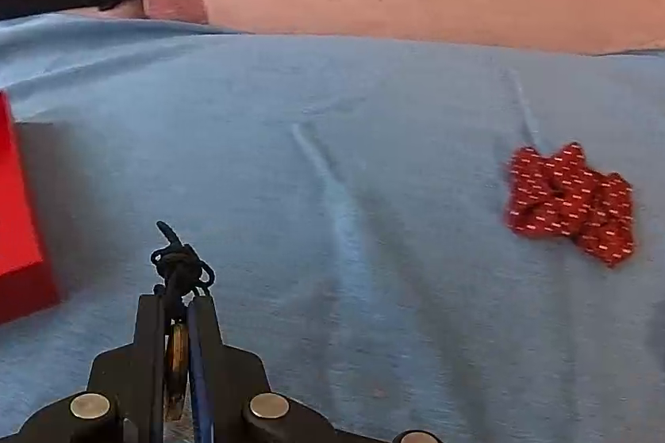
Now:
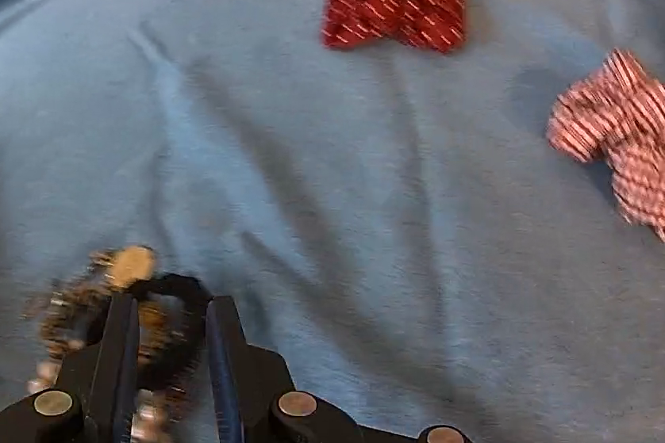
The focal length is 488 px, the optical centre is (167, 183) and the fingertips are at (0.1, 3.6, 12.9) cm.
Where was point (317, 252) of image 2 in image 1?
out of view
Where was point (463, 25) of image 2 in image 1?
[631, 244]
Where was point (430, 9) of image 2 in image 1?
[611, 221]
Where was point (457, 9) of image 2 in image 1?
[629, 226]
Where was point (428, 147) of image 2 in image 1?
[582, 362]
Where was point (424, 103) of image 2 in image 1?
[583, 313]
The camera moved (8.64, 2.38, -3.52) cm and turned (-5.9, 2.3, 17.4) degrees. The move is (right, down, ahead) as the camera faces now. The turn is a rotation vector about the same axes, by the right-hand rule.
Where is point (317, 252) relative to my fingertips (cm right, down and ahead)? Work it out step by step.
In image 1: out of view, so can't triangulate
Depth by eye: about 20.1 cm
Right of the camera: about 6.4 cm
Down from the camera: about 3.0 cm
From the fingertips = (right, down, depth) - fingertips = (6.4, 3.0, 20.1) - (0.1, 3.6, 12.9) = (6.3, -0.6, 7.2) cm
Between the fingers? no
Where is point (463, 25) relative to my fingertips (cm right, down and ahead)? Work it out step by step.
In image 1: (631, 244)
Lens distortion: too large to triangulate
Depth by eye: about 22.2 cm
Right of the camera: about 16.3 cm
Down from the camera: about -8.7 cm
From the fingertips = (right, down, depth) - fingertips = (16.3, -8.7, 22.2) - (0.1, 3.6, 12.9) = (16.2, -12.3, 9.3) cm
Between the fingers? no
